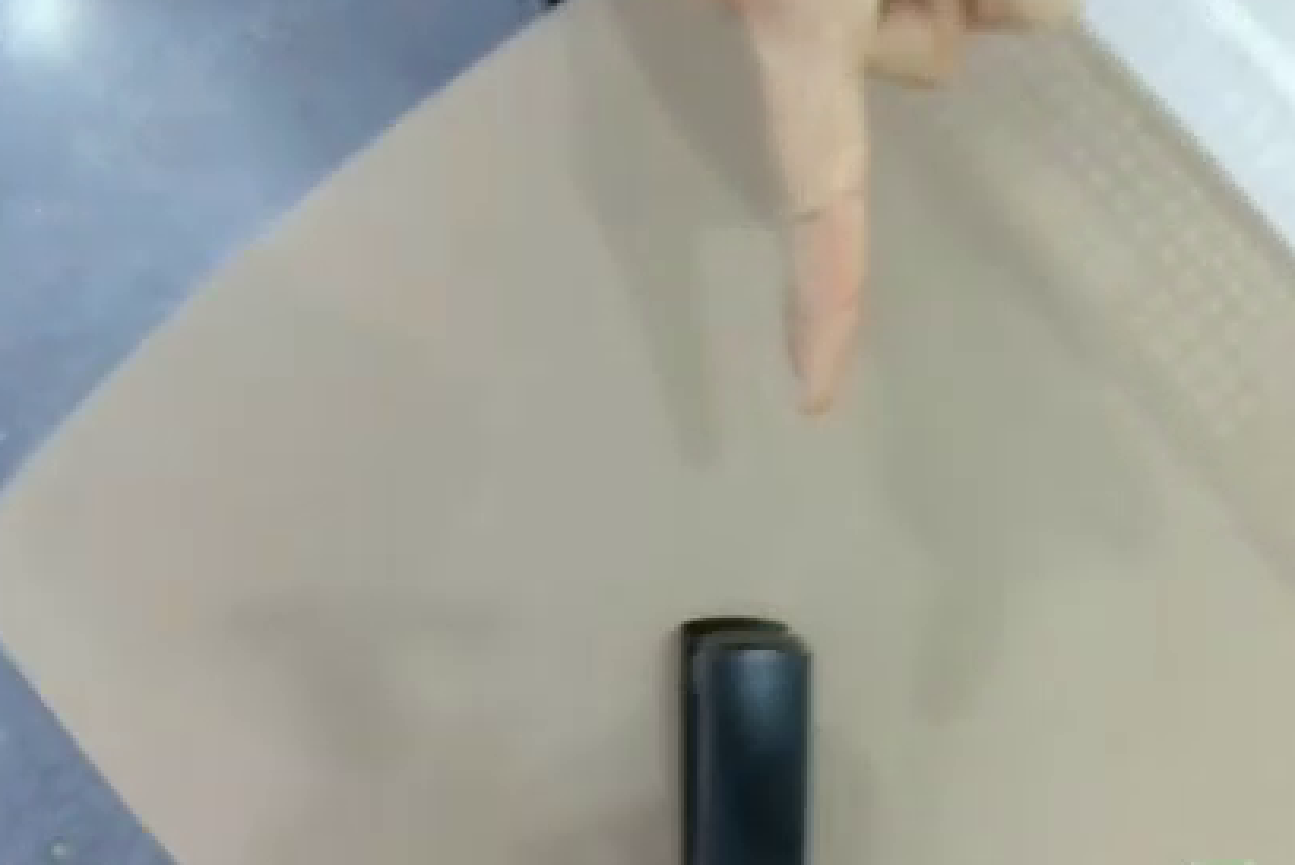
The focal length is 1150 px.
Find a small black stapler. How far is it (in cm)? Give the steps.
Location: (745, 822)
Opposite edges: (682, 826), (805, 826)
Size in pixels = 805 - 682 = 123 px
Real size ~ 3.4 cm
Depth = focal length * real size / size in pixels = 1150 * 3.4 / 123 = 31.8 cm
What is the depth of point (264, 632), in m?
0.32
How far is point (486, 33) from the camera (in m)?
1.31
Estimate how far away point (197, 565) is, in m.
0.32
